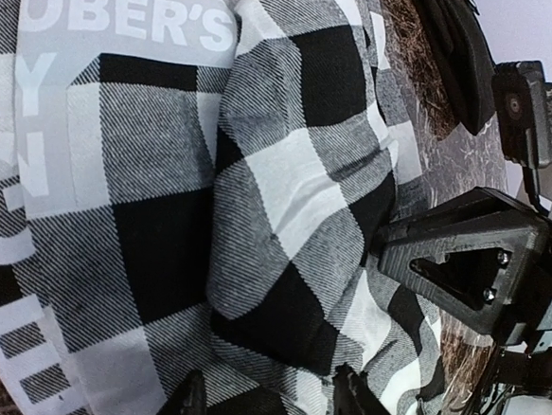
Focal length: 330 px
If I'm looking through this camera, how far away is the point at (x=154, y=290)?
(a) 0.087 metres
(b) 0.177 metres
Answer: (a) 0.087 metres
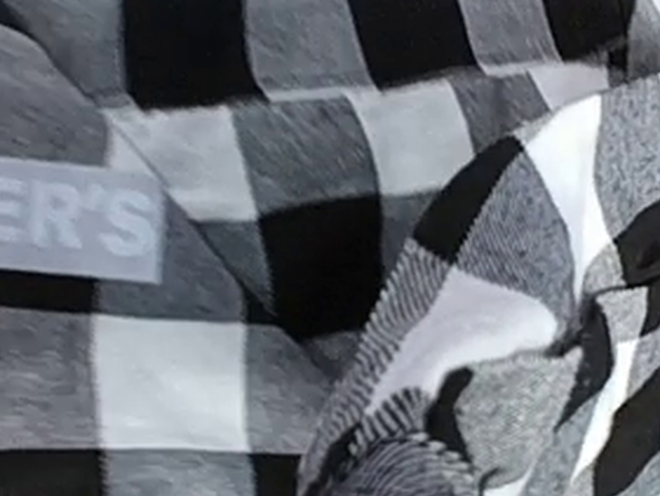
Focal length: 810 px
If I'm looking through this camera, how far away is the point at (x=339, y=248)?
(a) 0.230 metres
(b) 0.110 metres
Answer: (a) 0.230 metres
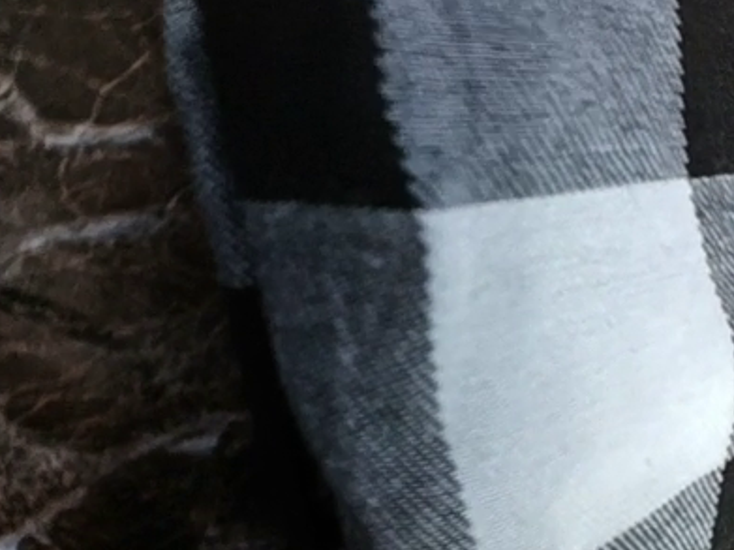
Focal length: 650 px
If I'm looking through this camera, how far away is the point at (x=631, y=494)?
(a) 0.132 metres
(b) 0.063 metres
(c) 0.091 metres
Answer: (b) 0.063 metres
